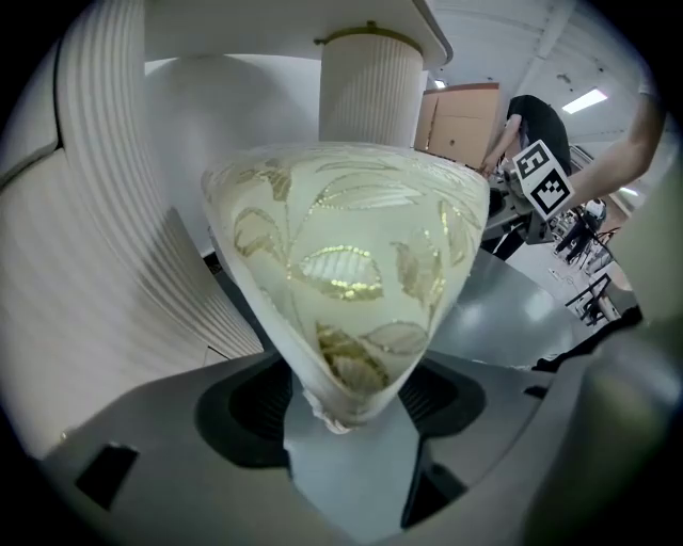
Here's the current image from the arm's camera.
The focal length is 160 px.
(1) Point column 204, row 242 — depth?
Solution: Close to 47.3 cm.
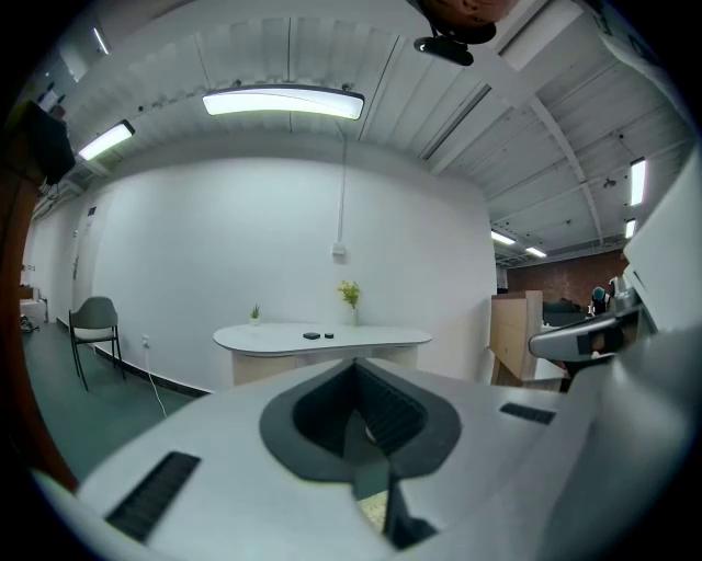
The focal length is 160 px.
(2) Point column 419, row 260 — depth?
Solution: Close to 138.8 cm.
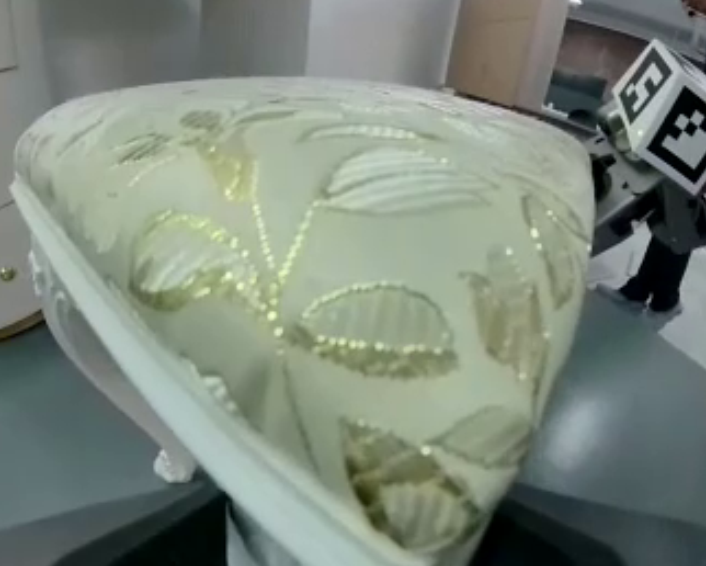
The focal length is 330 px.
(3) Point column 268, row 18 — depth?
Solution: Close to 66.7 cm.
